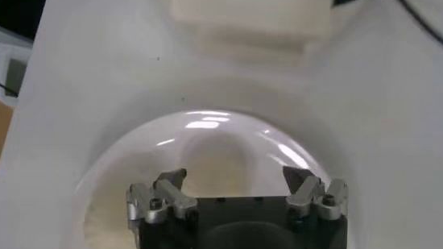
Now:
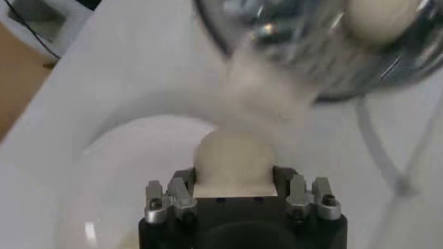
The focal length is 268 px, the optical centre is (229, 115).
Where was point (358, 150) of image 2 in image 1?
[427, 73]
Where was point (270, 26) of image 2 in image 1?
out of view
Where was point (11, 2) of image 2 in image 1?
[3, 81]
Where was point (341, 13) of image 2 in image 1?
out of view
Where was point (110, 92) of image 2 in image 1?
[86, 117]
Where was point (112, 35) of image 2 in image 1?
[67, 51]
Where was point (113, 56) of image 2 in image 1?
[76, 75]
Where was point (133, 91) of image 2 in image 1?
[112, 106]
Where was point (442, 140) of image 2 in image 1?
out of view
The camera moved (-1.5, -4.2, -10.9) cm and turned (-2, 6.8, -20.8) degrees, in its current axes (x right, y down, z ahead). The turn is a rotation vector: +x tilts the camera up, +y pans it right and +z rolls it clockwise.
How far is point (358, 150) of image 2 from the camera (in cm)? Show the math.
Same point in image 1: (427, 73)
Lens distortion: small
Without the rotation = (427, 73) rotated by (2, -6.8, 20.8) degrees = (386, 129)
Parallax in x = 386 − 358 = 28 px
Pixels from centre = 386 − 229 = 157 px
Depth = (focal length × move right − pixels from centre × move ahead) / parallax = (268 × (-1.5) − 157 × (-10.9)) / 28 = (-402 − (-1711.3)) / 28 = 1309.3 / 28 = 46.8 cm
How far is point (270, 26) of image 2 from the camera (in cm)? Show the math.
Same point in image 1: out of view, so can't triangulate
Estimated depth ≈ 30.0 cm
